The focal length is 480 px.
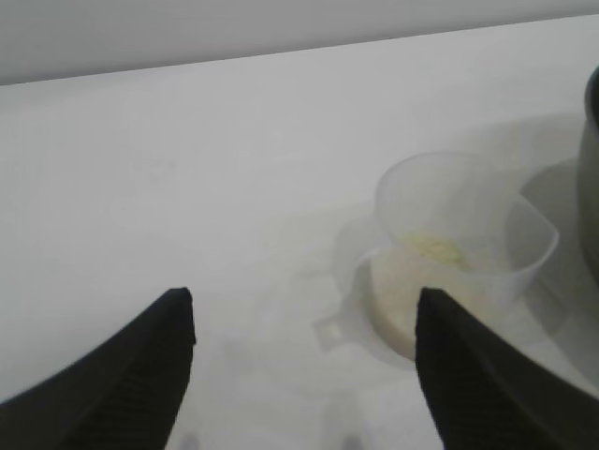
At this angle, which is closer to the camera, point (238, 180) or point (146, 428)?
point (146, 428)

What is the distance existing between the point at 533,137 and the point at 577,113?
2.17 inches

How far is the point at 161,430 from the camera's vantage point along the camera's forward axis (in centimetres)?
10.1

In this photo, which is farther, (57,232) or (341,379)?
(57,232)

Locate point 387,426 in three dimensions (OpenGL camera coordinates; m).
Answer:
(0.035, -0.091, -0.206)

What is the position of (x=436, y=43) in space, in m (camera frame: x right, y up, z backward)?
(0.129, 0.166, -0.479)

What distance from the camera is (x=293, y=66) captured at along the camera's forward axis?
44.4 centimetres

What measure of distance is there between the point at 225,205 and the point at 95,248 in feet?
0.258

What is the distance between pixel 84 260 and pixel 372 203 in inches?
6.81

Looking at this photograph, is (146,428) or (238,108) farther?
(238,108)

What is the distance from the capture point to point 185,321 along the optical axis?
0.374 feet

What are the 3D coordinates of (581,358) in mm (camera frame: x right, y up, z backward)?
(130, -69, -230)

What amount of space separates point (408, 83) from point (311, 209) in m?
0.181

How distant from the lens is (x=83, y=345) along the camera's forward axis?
9.18 inches

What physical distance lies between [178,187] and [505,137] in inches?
9.48

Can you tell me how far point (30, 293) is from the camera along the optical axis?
0.255m

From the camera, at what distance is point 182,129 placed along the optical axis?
367mm

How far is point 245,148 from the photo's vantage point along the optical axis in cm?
35.1

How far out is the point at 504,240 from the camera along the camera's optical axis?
0.940ft

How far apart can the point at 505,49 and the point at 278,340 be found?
1.253 ft

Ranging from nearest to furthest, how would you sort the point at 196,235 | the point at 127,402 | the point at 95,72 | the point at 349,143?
the point at 127,402, the point at 196,235, the point at 349,143, the point at 95,72

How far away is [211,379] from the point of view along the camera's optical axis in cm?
22.1

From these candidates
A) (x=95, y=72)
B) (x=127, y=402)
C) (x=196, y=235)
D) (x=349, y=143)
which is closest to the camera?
(x=127, y=402)
